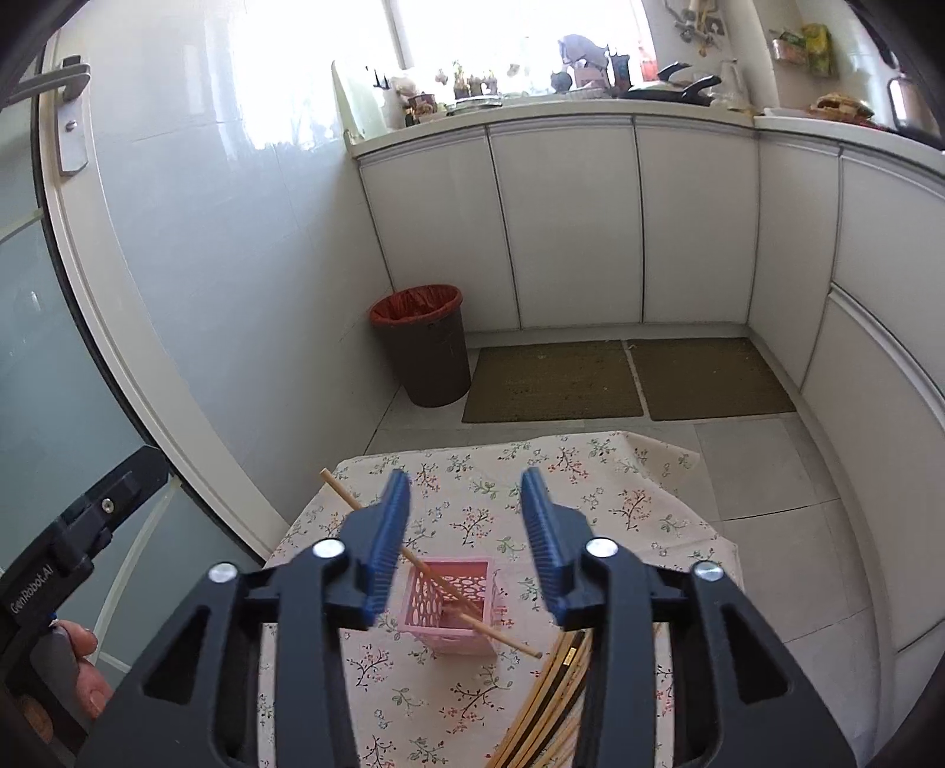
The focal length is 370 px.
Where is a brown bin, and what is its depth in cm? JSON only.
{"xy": [418, 324], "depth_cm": 88.9}
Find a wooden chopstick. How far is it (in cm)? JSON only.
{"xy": [473, 622], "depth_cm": 24.4}
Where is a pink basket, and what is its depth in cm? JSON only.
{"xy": [428, 617], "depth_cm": 29.6}
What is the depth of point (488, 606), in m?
0.257
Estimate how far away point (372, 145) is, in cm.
84.2
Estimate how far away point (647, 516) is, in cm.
38.3
